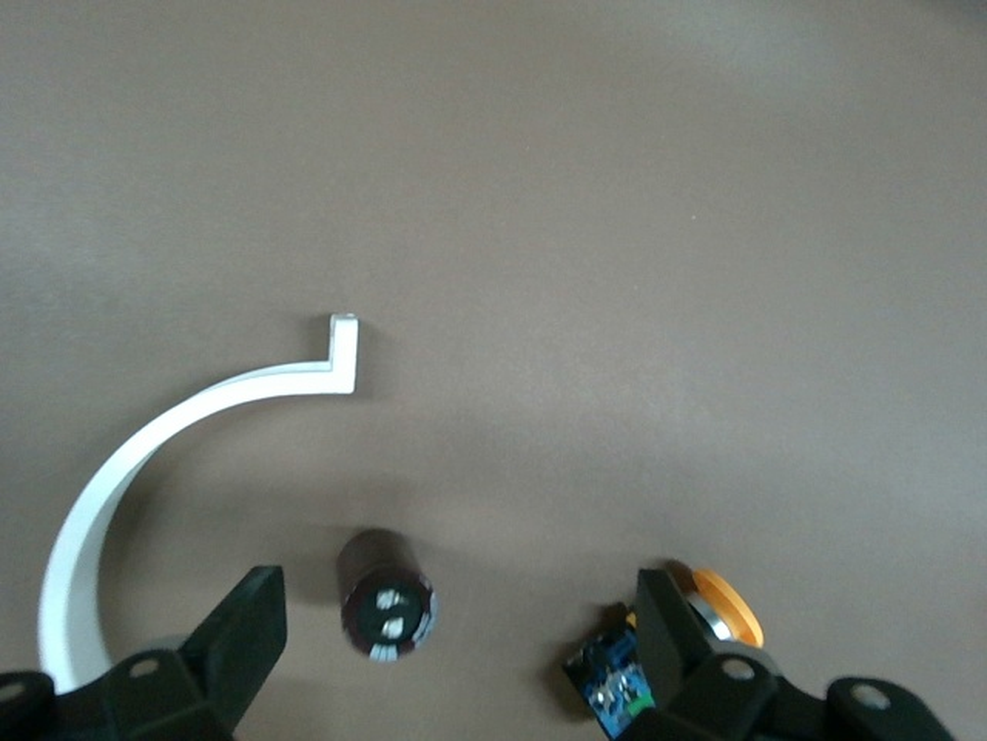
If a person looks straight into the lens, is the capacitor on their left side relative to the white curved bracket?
yes

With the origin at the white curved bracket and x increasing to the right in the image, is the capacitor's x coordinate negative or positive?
positive

